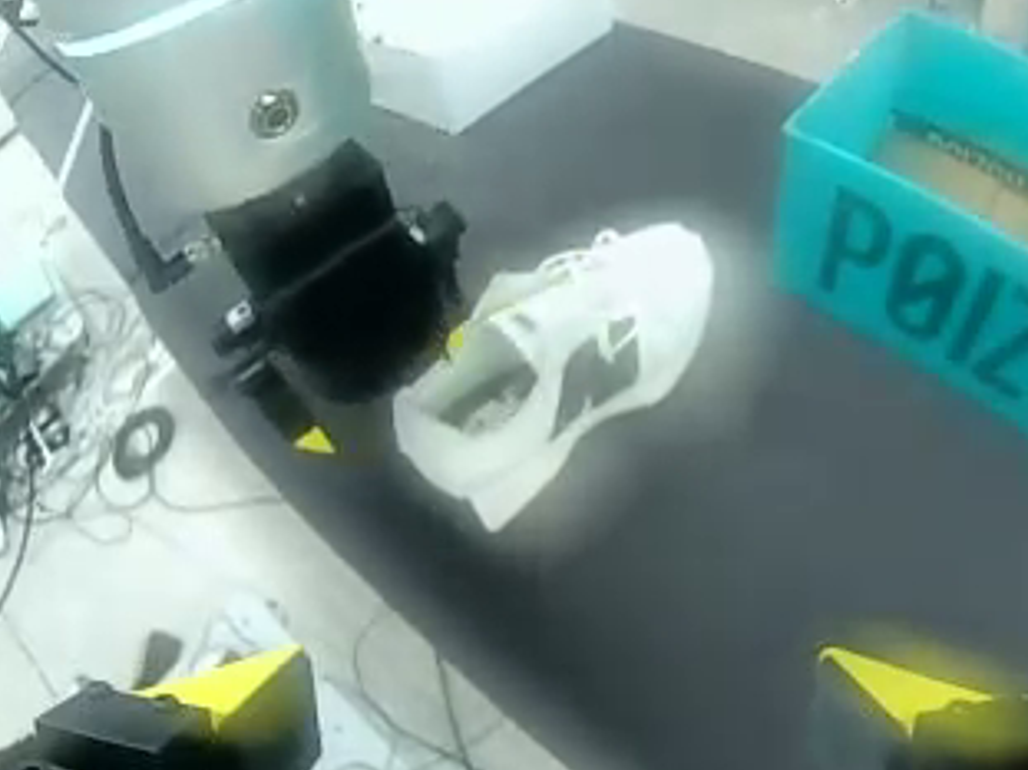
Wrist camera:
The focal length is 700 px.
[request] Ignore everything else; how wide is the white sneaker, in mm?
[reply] 125 mm
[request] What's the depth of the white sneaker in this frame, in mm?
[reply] 449 mm
